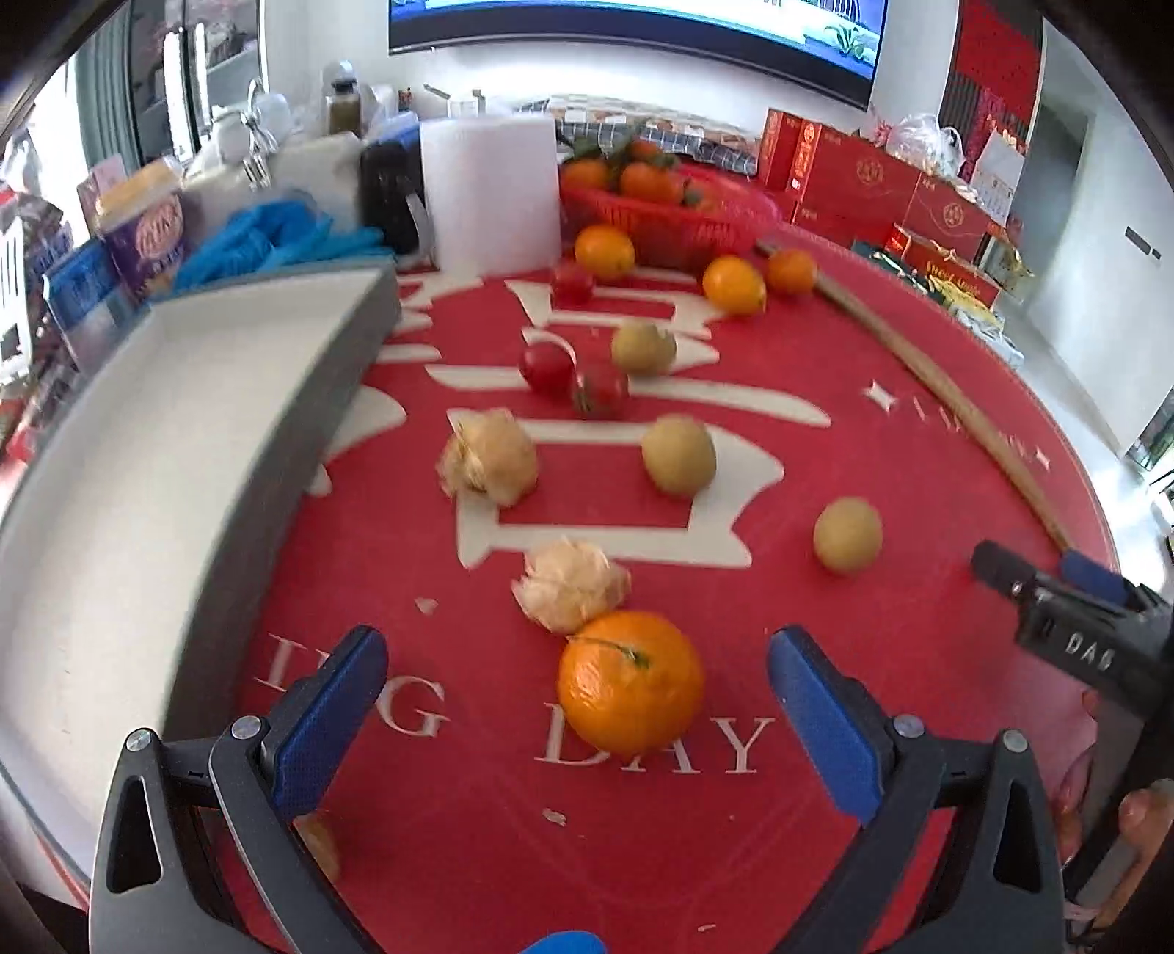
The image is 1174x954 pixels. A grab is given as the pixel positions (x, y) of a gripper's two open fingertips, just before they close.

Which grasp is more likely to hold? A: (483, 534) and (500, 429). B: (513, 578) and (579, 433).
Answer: A

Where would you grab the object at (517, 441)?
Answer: [[429, 428], [575, 536]]

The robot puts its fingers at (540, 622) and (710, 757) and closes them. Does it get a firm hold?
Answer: Yes

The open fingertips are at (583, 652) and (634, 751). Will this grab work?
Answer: No

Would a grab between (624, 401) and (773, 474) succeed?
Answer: No

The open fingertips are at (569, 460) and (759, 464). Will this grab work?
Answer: Yes

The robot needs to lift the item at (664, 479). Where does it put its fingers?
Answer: [[608, 448], [736, 495]]

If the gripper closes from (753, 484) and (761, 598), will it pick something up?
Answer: No

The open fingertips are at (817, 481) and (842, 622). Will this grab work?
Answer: Yes

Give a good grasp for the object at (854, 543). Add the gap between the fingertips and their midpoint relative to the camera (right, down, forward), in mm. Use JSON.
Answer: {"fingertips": [[795, 501], [879, 594]], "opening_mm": 48, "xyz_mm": [94, 17, 141]}

